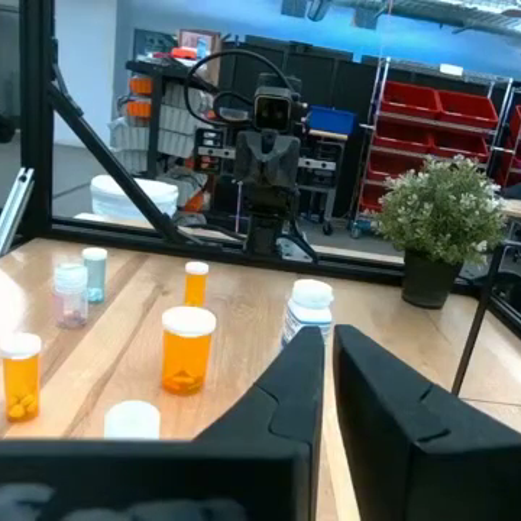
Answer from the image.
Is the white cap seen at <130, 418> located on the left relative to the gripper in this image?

Yes

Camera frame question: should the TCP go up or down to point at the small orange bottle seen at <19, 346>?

down

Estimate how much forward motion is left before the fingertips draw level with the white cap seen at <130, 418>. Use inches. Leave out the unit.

5.1

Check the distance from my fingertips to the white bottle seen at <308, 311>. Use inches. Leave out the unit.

14.0

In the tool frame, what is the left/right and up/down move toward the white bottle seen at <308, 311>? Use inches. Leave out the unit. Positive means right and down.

(0.7, 6.0)

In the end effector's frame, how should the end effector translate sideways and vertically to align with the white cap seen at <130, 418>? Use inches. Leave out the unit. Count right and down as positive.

(-3.9, 5.0)

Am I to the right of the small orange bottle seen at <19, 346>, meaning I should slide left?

Yes

